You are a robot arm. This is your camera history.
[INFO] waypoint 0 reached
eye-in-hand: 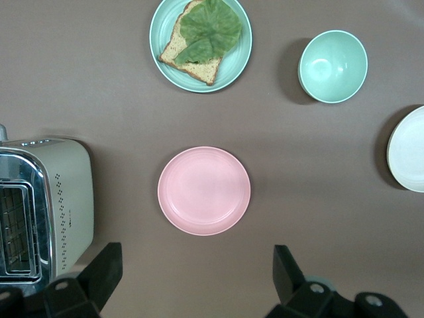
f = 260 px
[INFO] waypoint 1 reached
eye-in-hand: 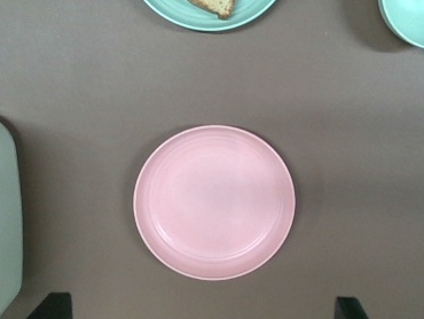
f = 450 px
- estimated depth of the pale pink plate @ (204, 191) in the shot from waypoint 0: 22.4 inches.
